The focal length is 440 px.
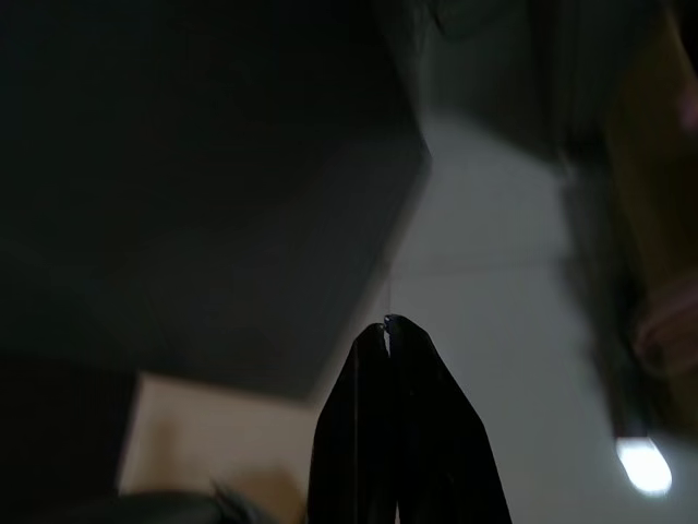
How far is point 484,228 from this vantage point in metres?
0.863

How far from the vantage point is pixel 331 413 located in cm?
7.7

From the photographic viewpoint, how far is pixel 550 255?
0.822 metres

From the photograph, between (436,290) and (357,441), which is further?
(436,290)

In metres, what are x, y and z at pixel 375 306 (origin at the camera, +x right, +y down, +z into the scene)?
(0.056, 0.103, 0.882)

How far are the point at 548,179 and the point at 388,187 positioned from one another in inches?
12.24

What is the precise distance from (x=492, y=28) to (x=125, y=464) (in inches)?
50.96

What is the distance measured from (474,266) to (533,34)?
0.458m

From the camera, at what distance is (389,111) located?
81.6 centimetres

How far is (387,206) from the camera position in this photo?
875 millimetres

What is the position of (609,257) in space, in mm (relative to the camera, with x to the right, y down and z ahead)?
(483, 5, 807)

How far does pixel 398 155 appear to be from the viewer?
2.802 feet

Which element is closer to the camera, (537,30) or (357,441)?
(357,441)

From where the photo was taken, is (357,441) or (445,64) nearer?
(357,441)

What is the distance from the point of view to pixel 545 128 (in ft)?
2.863

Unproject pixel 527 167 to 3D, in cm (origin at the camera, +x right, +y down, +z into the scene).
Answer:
(35.7, -17.3, 87.2)

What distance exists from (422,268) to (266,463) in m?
0.490

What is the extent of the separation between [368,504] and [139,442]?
3.630 feet

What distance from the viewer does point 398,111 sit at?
2.719 feet

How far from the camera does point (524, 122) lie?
2.954ft

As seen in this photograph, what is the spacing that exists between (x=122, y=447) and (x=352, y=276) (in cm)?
69.6
